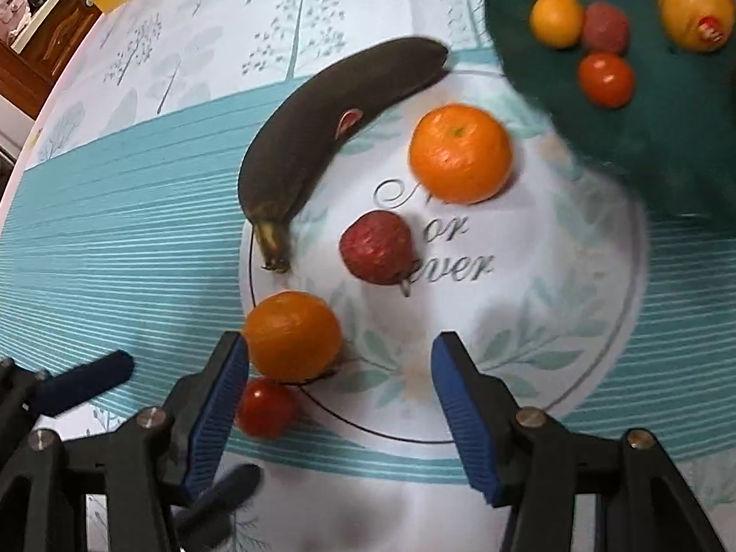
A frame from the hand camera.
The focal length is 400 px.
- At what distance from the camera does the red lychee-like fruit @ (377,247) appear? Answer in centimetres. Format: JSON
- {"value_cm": 15.7}
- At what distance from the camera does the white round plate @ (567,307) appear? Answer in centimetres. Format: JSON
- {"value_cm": 14.5}
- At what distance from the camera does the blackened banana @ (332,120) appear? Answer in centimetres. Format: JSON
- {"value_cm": 19.9}
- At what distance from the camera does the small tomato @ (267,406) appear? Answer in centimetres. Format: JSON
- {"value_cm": 15.1}
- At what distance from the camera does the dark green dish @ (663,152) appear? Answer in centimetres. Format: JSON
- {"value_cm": 14.4}
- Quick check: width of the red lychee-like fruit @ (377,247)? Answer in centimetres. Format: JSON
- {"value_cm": 3.0}
